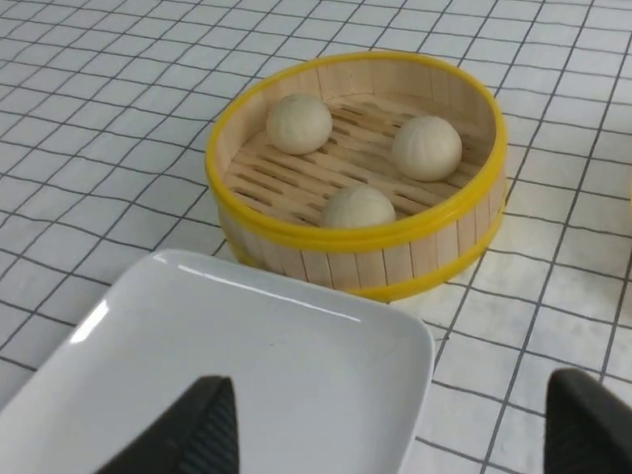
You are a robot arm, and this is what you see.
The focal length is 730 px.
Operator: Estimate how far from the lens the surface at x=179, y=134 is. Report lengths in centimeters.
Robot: 68.8 cm or so.
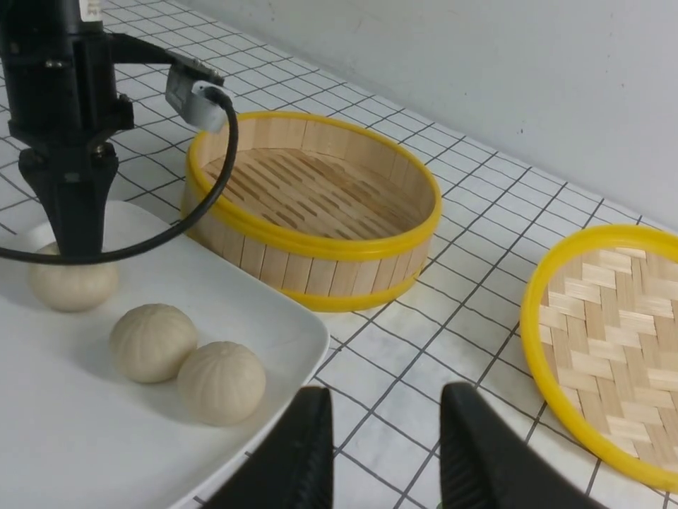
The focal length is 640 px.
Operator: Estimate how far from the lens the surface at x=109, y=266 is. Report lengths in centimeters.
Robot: 46.0 cm or so.
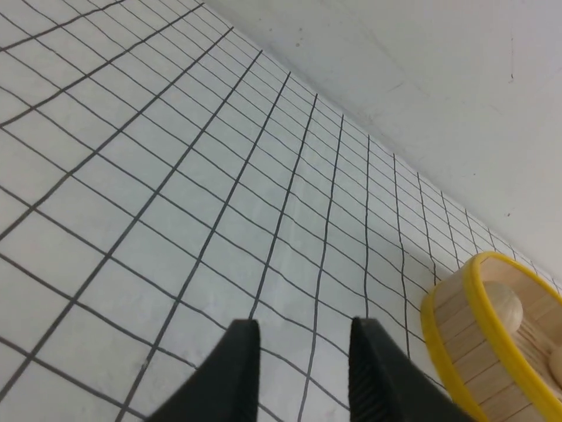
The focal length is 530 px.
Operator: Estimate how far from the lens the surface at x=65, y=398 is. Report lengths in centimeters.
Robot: 22.5 cm or so.
